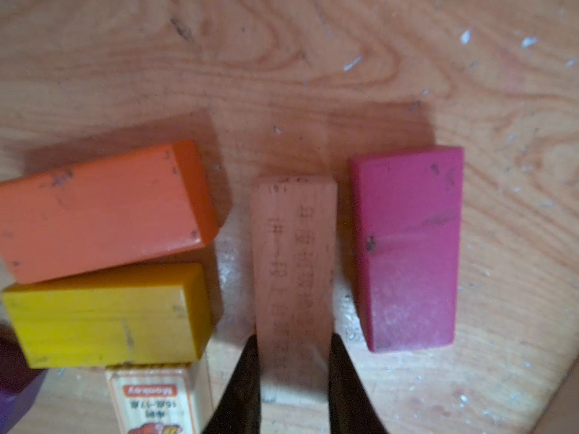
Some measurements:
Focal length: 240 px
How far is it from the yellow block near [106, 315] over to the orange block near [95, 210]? 3.3 centimeters.
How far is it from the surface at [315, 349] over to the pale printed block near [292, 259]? 3.1 centimeters.
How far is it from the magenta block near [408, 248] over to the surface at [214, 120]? 7.0 centimeters.
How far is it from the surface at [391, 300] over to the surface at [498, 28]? 8.0 centimeters.
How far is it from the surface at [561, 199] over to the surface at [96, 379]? 18.9 centimeters.
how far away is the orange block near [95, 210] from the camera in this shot 7.0 centimeters.
